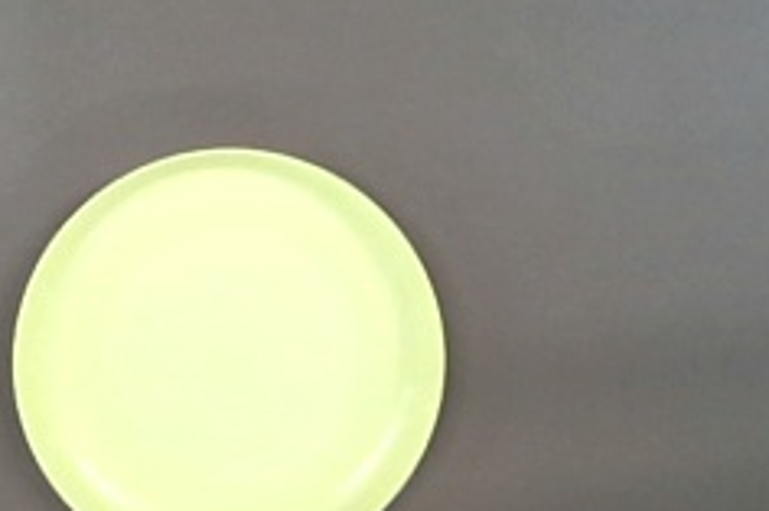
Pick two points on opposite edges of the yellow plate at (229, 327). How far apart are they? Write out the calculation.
True size ≈ 18.5 cm
Edges: (14, 362), (444, 362)
Size in pixels = 444 − 14 = 430 px
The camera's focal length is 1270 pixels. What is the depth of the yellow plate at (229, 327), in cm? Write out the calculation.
Depth = focal length × true size ÷ size in pixels = 1270 × 18.5 ÷ 430 = 54.6 cm
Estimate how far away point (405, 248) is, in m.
0.534
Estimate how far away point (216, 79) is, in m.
0.539
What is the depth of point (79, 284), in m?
0.538
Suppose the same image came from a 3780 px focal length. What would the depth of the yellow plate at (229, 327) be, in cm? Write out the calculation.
Depth = focal length × true size ÷ size in pixels = 3780 × 18.5 ÷ 430 = 162.6 cm
